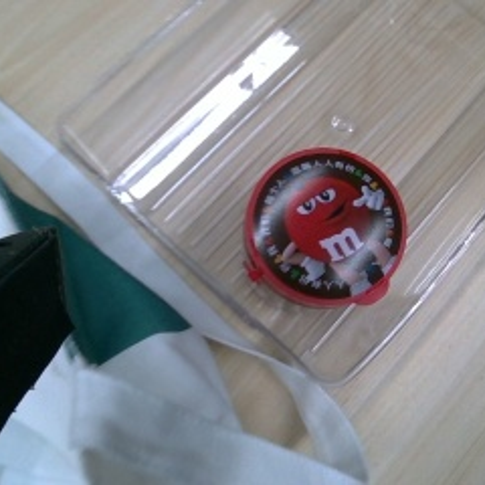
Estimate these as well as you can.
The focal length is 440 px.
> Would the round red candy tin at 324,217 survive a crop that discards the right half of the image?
No.
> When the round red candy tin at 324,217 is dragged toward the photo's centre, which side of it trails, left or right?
Right.
